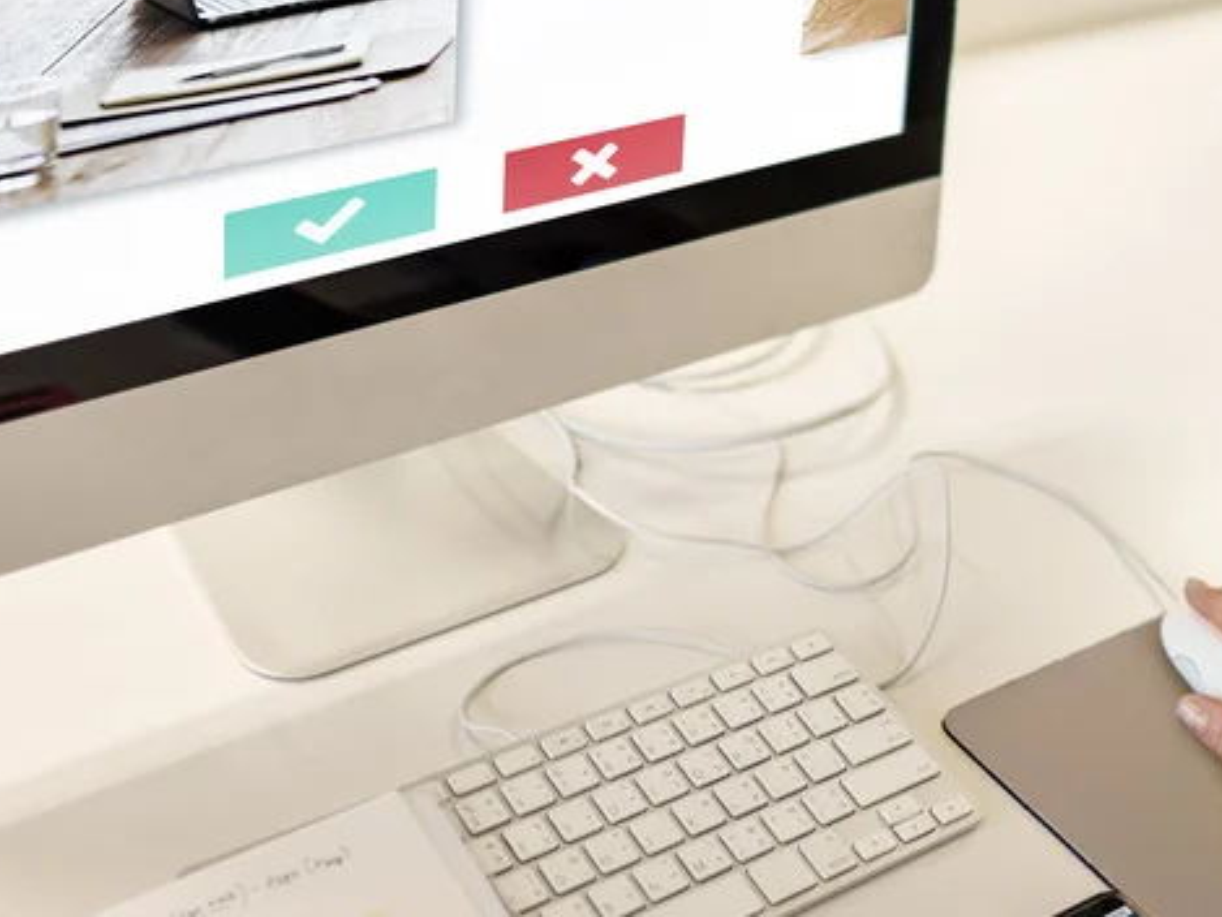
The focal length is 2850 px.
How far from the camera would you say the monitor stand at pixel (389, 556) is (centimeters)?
About 127.4 cm from the camera.

